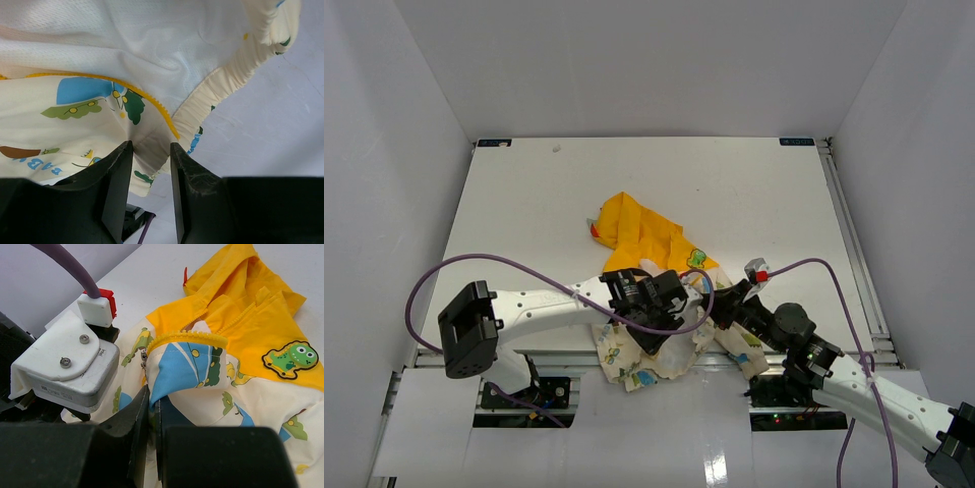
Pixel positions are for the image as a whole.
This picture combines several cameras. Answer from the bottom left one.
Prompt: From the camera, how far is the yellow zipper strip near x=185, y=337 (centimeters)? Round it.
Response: Approximately 12 centimeters

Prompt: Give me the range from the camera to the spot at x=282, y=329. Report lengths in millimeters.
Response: Approximately 259 millimeters

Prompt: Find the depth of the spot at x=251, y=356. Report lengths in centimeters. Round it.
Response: Approximately 27 centimeters

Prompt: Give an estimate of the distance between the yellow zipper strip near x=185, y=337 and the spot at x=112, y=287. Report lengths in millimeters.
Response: Approximately 596 millimeters

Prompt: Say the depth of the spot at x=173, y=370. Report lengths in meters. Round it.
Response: Approximately 0.12 meters

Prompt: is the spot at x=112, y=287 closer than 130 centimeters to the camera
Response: Yes

